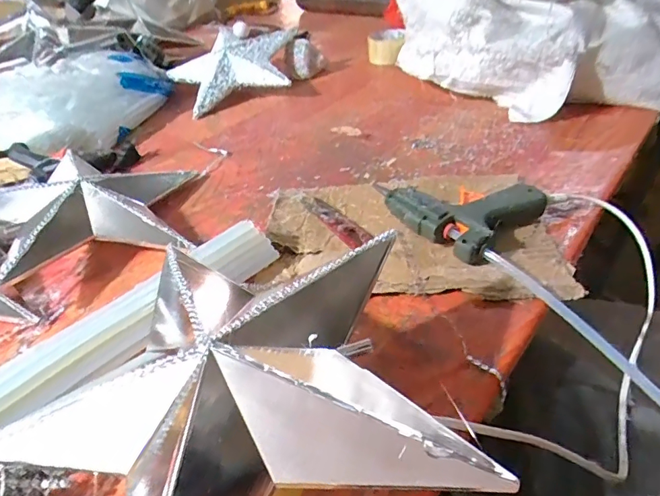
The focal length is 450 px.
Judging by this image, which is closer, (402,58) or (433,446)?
(433,446)

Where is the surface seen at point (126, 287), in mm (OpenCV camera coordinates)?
(-186, 36, 416)

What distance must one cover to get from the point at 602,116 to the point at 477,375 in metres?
0.47

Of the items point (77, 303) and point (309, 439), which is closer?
point (309, 439)

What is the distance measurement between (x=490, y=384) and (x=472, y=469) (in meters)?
0.13

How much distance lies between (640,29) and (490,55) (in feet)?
0.65

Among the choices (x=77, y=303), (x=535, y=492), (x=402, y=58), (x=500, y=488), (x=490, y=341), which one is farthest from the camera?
(x=402, y=58)

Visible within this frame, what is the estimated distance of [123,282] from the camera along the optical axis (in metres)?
0.42

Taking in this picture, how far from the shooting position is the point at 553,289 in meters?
0.35

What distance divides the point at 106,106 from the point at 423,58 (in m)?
0.47

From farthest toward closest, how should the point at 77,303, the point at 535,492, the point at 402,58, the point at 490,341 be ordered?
the point at 402,58 → the point at 77,303 → the point at 535,492 → the point at 490,341

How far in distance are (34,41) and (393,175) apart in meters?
0.67

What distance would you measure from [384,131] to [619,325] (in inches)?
14.90

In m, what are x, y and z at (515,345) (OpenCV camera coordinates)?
(0.131, 0.068, 0.320)

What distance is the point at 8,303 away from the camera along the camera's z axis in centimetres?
38.4

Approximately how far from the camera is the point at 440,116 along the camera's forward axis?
2.076 feet

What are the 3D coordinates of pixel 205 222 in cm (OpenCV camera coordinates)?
(-13.4, -2.8, 48.8)

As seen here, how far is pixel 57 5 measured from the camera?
0.80m

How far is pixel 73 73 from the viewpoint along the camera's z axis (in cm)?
68.7

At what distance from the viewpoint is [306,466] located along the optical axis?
190 mm

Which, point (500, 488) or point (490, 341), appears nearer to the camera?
point (500, 488)

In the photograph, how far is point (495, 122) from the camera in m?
0.60

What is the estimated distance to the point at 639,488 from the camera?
331 mm
